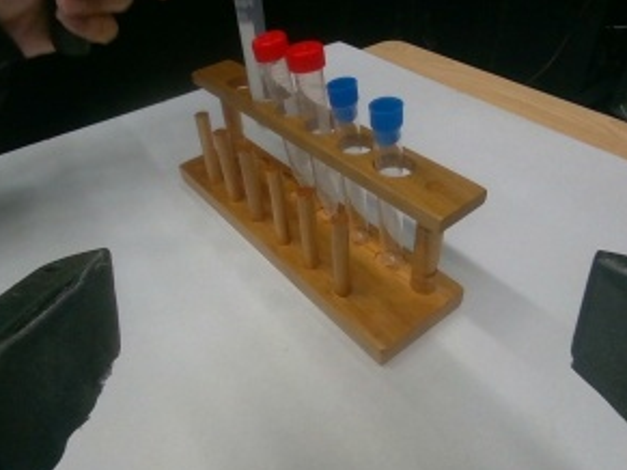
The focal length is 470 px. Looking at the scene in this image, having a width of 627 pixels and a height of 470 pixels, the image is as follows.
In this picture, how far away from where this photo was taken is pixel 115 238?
1.142 ft

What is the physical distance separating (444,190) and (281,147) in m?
0.228

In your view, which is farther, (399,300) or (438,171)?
(399,300)

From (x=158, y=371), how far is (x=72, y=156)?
11.01 inches

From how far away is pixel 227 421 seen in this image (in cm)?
23.5

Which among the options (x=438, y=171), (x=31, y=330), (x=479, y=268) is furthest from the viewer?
(x=479, y=268)

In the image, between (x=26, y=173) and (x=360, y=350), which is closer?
(x=360, y=350)

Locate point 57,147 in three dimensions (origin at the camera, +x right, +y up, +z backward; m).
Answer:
(-0.256, 0.087, -0.456)

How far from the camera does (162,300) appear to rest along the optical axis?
29.9 cm

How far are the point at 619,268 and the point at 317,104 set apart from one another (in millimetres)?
216

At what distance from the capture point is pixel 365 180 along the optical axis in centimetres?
24.6

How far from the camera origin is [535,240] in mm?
324

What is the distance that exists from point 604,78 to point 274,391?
5.535 ft

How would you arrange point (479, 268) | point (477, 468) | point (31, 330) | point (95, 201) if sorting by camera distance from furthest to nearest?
point (95, 201), point (479, 268), point (477, 468), point (31, 330)

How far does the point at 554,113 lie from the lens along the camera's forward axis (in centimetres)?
49.1

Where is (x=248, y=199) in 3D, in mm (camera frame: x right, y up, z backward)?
(-45, 24, -320)

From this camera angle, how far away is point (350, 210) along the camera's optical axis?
31.1cm

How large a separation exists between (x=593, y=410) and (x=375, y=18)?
154.1 centimetres

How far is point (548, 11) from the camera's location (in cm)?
135.7

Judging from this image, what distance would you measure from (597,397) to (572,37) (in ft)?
4.788

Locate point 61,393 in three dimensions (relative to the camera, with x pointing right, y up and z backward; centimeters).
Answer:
(-3.8, -2.4, -6.8)

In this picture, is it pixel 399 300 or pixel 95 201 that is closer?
pixel 399 300

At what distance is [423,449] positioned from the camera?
221 millimetres
